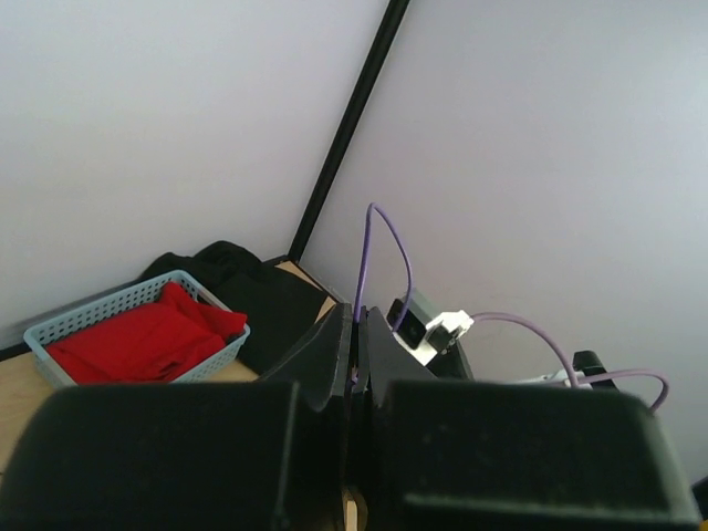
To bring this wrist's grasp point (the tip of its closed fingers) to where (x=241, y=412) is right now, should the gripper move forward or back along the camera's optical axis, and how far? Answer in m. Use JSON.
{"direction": "back", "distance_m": 0.116}

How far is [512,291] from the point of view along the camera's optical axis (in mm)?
920

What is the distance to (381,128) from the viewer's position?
0.998 metres

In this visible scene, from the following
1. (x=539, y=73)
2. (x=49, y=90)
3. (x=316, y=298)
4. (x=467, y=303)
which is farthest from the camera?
(x=316, y=298)

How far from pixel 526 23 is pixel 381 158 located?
0.393 meters

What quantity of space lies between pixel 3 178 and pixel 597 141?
2.998 ft

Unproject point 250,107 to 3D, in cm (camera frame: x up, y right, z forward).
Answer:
(29.3, -19.2, 79.6)

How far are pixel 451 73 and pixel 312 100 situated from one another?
291 mm

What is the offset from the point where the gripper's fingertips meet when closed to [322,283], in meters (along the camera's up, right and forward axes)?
(-0.031, -0.085, 1.081)

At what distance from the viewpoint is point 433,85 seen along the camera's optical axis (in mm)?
903

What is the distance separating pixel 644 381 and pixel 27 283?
1089 mm

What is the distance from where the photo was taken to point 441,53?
876 millimetres

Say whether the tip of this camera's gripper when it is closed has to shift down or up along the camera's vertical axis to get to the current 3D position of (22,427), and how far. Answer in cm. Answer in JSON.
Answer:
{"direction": "down", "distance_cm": 21.5}

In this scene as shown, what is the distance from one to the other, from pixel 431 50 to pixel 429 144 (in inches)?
7.38

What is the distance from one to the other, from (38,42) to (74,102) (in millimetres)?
80

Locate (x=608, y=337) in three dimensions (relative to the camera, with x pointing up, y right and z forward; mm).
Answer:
(-139, 493, 834)

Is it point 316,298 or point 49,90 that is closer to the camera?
point 49,90

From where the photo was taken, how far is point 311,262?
1235mm

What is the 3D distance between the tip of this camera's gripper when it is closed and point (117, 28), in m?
0.588

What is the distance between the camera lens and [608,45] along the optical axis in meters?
0.715

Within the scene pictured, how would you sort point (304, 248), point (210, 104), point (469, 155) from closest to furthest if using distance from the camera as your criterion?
1. point (210, 104)
2. point (469, 155)
3. point (304, 248)

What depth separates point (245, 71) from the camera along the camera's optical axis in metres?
0.734

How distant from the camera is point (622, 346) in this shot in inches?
32.44

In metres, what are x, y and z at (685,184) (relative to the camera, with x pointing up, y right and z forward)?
(0.136, 0.545, 0.706)

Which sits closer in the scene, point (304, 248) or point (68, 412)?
point (68, 412)

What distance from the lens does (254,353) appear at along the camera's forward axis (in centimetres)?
85.8

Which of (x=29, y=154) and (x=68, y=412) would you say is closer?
(x=68, y=412)
